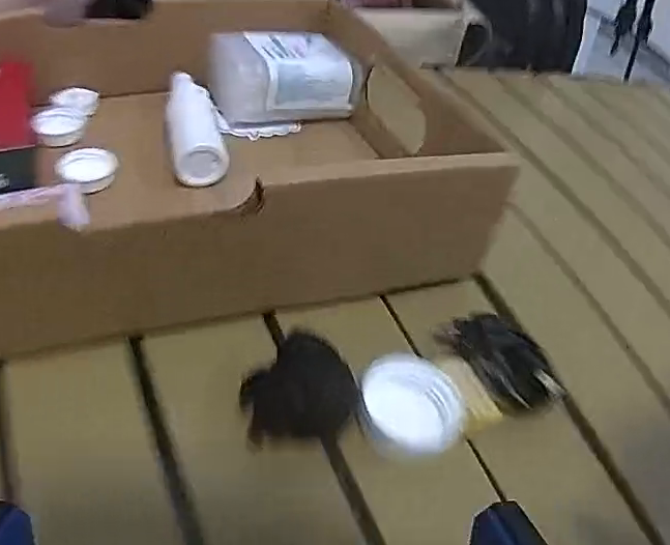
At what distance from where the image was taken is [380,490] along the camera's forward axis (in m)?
0.219

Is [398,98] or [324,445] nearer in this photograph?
[324,445]

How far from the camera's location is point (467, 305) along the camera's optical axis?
30.4 centimetres

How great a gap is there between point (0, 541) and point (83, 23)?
0.336m

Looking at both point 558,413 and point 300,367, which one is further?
point 558,413

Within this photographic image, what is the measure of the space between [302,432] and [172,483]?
49 mm

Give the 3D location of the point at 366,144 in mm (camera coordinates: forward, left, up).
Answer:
(383, -20, 78)

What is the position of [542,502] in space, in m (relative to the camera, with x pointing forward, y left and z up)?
(0.229, -0.083, -0.087)

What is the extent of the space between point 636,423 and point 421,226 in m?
0.136

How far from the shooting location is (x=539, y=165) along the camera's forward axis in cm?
42.4

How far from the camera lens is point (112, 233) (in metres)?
0.206

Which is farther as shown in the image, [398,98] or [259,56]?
[398,98]

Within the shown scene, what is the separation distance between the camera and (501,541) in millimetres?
95

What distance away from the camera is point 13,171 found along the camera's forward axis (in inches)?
10.72

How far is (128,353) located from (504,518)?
0.595 ft

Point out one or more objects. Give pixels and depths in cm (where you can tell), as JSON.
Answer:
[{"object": "cardboard tray", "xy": [152, 267], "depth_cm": 22.4}, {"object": "white lid", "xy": [411, 402], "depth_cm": 23.2}, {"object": "black tuft", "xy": [297, 392], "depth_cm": 21.3}, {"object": "clear packet", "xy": [282, 70]}, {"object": "white bottle", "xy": [194, 143], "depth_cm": 30.9}, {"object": "black cable", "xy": [504, 361]}]

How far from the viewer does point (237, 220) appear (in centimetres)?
22.5

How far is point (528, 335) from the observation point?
0.972ft
